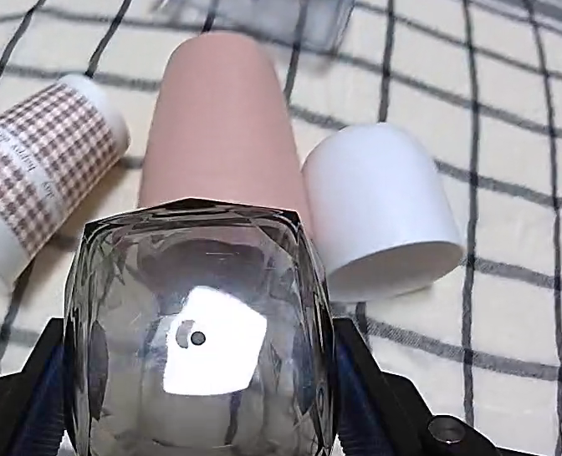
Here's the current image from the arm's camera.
Input: How far away from the viewer does the spot at (495, 316) sit?
A. 426 mm
B. 250 mm
Output: B. 250 mm
Input: Roughly how far is the spot at (449, 383) from the spot at (10, 166) in the actual scene?
A. 111 mm
B. 221 mm
C. 439 mm
Output: B. 221 mm
Input: in the picture how much farther away the spot at (444, 181) is than the spot at (159, 409)
A. 192 mm
B. 60 mm
C. 108 mm
Output: A. 192 mm
Input: Which lies at the greater depth: the spot at (449, 383) or the spot at (10, 166)?
A. the spot at (10, 166)
B. the spot at (449, 383)
Output: B. the spot at (449, 383)
Input: The spot at (473, 118) — depth?
A. 171 mm
B. 302 mm
Output: B. 302 mm
Input: how far between the spot at (495, 316) and the spot at (230, 319)
A. 197 mm
B. 115 mm
Output: A. 197 mm
Input: please estimate depth for the spot at (230, 319)
A. 211 mm
B. 45 mm
C. 98 mm
D. 456 mm
Output: C. 98 mm
